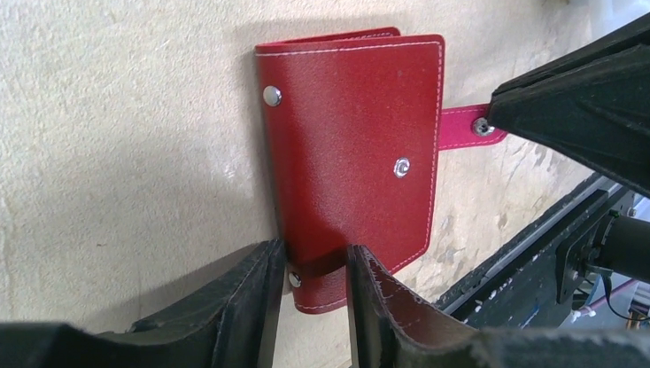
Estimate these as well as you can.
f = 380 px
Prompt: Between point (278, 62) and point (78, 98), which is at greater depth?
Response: point (278, 62)

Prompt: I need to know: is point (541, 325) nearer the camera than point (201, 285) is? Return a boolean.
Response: false

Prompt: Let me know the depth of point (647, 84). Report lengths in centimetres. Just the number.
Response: 13.1

